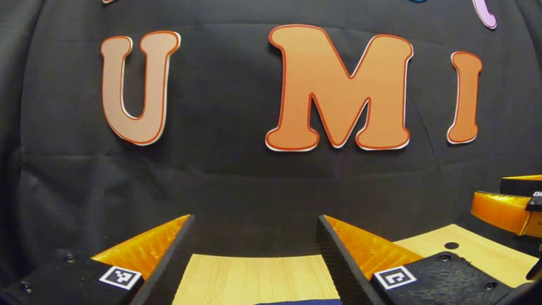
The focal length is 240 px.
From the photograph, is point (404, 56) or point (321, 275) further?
point (321, 275)

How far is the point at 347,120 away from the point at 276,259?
50.6cm

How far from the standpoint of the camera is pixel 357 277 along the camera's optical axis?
3.18 inches

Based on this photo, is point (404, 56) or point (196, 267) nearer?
point (404, 56)

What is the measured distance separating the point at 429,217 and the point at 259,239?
538 mm

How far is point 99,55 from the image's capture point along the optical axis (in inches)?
19.23

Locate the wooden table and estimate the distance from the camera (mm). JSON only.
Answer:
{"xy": [228, 288], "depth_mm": 524}

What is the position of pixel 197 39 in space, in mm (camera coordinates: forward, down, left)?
(468, -295, 172)

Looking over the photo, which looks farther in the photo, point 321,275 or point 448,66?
point 321,275

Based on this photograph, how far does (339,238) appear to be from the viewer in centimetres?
12.1

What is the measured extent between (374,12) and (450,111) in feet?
1.198

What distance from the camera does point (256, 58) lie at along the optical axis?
1.590ft

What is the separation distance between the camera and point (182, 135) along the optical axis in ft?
1.739

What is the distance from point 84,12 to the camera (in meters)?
0.427

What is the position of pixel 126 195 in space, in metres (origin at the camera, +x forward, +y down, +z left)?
(0.574, 0.158, 0.408)

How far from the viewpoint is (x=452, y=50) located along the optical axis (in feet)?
1.475

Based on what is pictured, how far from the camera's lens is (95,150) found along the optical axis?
1.773 feet

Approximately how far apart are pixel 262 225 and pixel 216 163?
233 mm
